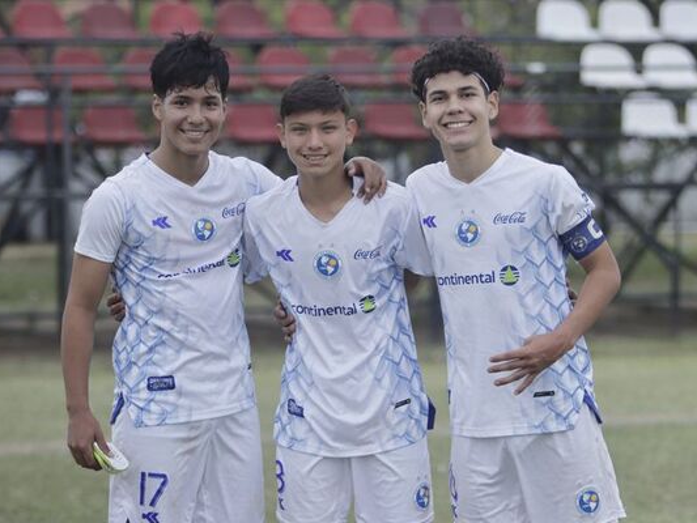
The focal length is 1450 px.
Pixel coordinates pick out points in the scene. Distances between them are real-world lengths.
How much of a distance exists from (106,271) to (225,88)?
2.30ft

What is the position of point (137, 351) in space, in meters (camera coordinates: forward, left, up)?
(4.56, 0.66, -0.28)

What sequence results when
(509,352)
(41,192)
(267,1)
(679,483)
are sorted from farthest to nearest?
(267,1) → (41,192) → (679,483) → (509,352)

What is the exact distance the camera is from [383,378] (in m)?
4.54

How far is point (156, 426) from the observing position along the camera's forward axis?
177 inches

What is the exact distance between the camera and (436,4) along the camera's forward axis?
15811 millimetres

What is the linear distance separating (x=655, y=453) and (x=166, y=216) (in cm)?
432

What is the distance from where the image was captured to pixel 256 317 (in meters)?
13.8

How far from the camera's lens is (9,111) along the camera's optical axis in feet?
44.0

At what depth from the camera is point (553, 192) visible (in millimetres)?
4457

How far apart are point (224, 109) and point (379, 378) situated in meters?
1.00

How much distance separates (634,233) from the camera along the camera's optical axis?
49.1 ft

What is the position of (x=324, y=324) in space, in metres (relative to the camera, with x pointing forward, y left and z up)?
(4.57, 0.07, -0.20)

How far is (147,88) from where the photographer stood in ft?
46.1

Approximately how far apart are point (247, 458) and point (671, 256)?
30.5 ft

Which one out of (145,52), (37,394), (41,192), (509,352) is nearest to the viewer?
(509,352)

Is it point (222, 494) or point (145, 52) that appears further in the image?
point (145, 52)

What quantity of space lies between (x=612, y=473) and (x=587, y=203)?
845 millimetres

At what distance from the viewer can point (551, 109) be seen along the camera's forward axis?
16.6 m

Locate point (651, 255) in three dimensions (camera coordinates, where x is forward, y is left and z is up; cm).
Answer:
(1895, -395, 8)

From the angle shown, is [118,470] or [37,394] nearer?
[118,470]

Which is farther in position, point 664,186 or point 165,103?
point 664,186

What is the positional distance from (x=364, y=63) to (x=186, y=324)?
33.4 feet
